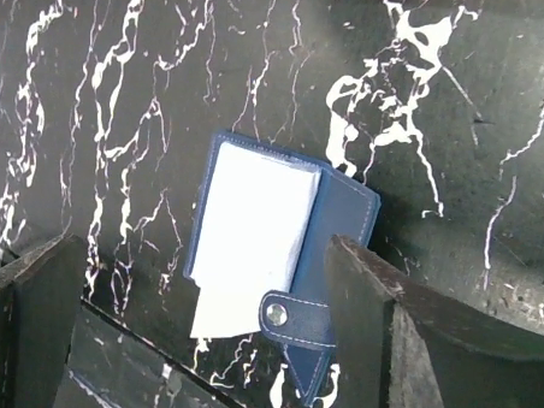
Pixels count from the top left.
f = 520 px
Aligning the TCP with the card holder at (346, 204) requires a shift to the right.
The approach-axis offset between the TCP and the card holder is 8.5 centimetres.
